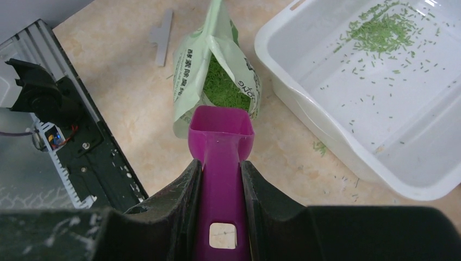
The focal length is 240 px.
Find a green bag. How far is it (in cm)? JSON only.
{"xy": [209, 48], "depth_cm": 27.4}
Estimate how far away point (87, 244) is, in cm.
3.0
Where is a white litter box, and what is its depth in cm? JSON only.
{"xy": [375, 101], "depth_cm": 44.6}
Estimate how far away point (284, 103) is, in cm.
45.7
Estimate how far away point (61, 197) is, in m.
0.478
